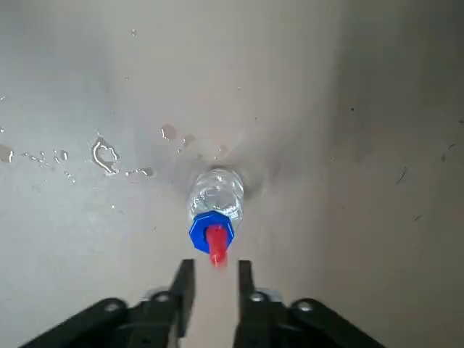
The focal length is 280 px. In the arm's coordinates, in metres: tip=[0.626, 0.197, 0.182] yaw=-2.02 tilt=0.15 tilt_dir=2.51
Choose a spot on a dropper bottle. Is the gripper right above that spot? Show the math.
Dropper bottle: pixel (217, 195)
Where the gripper would land: (225, 218)
Offset right in the picture ≈ -0.010 m
Offset up in the picture ≈ 0.006 m
Picture right, in the arm's axes = (cos(yaw), sin(yaw)) = (cos(-2.02), sin(-2.02)) = (-0.434, -0.901)
Picture up, in the arm's axes = (-sin(yaw), cos(yaw)) = (0.901, -0.434)
Move = offset right × picture right + offset up × picture up = -0.010 × (-0.434, -0.901) + 0.006 × (0.901, -0.434) = (0.010, 0.006) m
Target = tip + move = (0.626, 0.197) + (0.010, 0.006) = (0.636, 0.203) m
Length of the move = √(0.010² + 0.006²) = 0.012 m
Lined up (within 0.02 m)? 0.012 < 0.02, so yes
